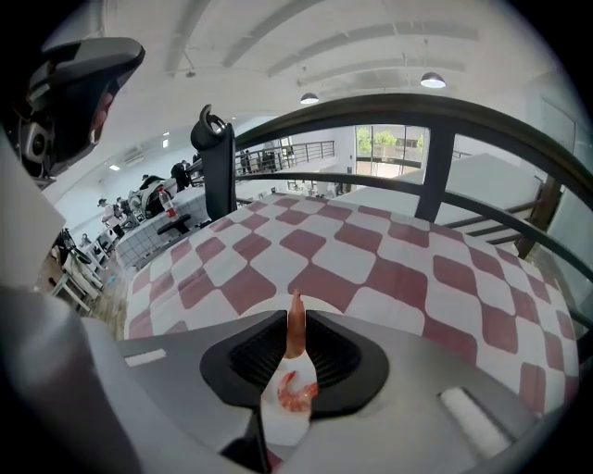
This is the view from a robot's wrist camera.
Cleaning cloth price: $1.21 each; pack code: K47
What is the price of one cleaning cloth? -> One cleaning cloth costs $1.21.
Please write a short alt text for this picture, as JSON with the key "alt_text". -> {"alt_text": "Fisheye view from a gripper over a red and white checkered surface beside a dark railing, in a bright indoor space"}
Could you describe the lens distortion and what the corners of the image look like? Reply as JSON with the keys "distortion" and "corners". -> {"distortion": "strong wide-angle, fisheye-like curving", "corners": "dark"}
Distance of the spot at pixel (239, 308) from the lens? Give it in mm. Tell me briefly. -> From the lens, the spot at pixel (239, 308) is about 174 millimetres away.
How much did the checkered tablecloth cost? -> The photo doesn't show what the checkered cloth cost, so I can't tell.
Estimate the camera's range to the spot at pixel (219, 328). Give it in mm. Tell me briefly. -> The estimated depth of the spot at pixel (219, 328) from the camera is 67 millimetres.
